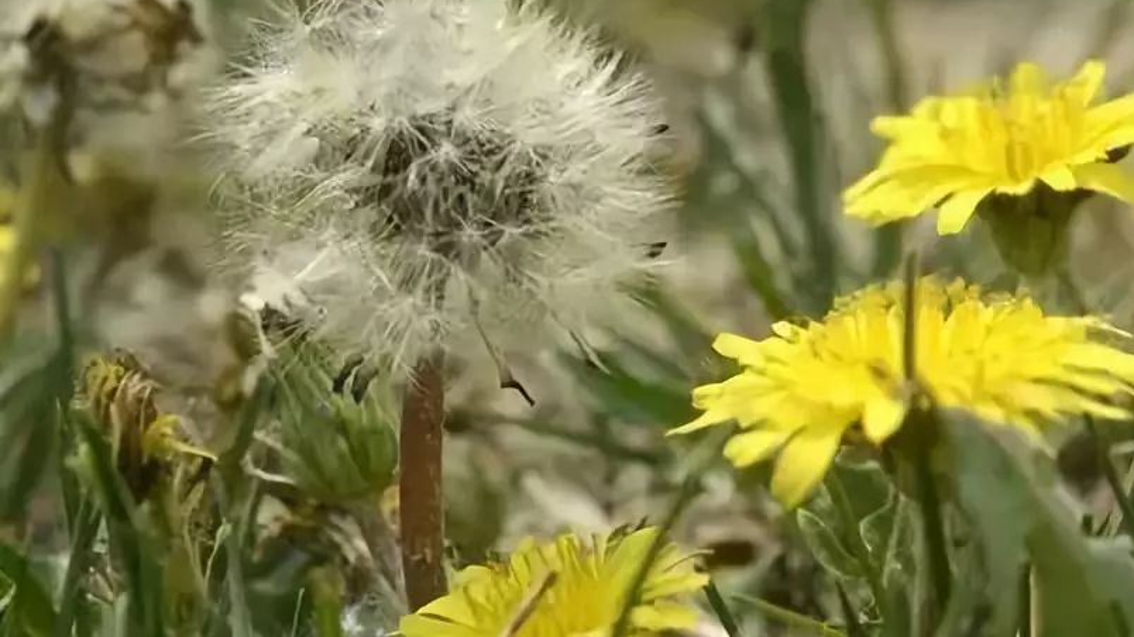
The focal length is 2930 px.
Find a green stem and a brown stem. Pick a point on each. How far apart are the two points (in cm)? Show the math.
Green stem: at (931, 515), depth ≈ 20.1 cm
Brown stem: at (422, 482), depth ≈ 22.3 cm
Difference in the image plane ≈ 3.7 cm
Depth difference = 22.3 - 20.1 = 2.2 cm
Straight-line distance = sqrt(difference in the image plane^2 + depth difference^2) = sqrt(3.7^2 + 2.2^2) = 4.3 cm
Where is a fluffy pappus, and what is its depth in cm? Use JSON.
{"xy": [435, 165], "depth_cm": 22.4}
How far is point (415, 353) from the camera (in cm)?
22.2
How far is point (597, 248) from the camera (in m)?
0.23
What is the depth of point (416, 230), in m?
0.23
